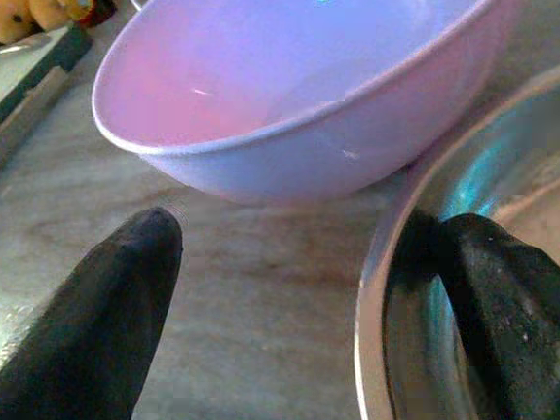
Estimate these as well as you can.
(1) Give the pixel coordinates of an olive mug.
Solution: No olive mug in view, so I can't say.
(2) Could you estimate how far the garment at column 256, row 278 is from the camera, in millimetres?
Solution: I don't see any garment in this image.
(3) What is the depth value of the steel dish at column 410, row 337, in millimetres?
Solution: 85mm
